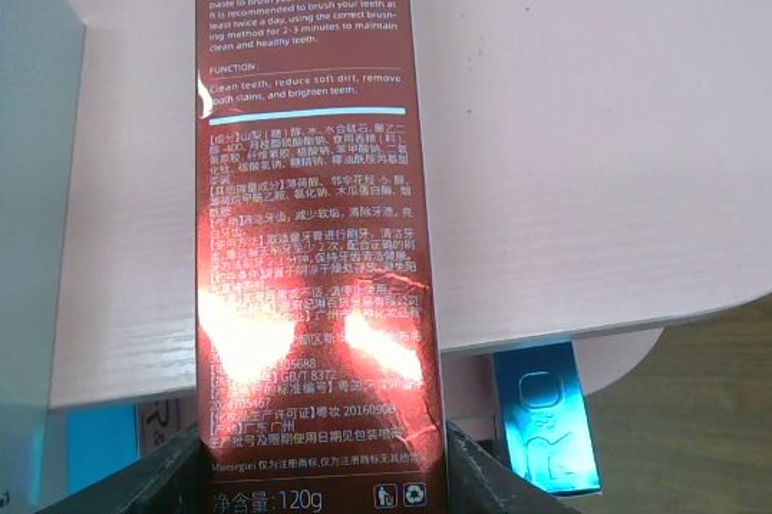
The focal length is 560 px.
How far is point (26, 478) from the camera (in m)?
0.161
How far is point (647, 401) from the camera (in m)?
0.497
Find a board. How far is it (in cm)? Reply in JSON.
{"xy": [581, 174], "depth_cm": 16.8}
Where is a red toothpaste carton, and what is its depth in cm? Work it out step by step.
Location: (316, 273)
Endpoints: (196, 272), (430, 267)
Size in the image = √((430 - 196)² + (272 - 267)²) = 234 px
True size ≈ 5.4 cm
Distance from the camera = focal length × true size / size in the image = 560 × 5.4 / 234 = 12.9 cm
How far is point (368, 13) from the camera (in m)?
0.138
